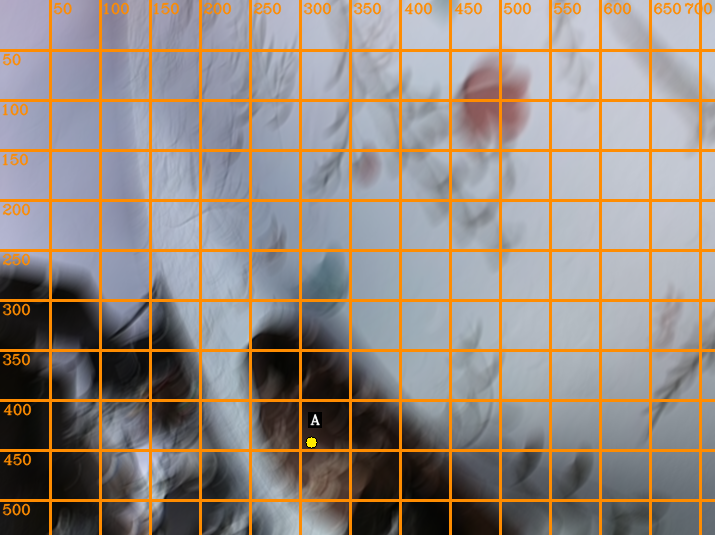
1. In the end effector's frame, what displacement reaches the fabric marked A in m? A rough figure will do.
0.02m to the left, 0.01m up and 0.00m forward, gripper frame.
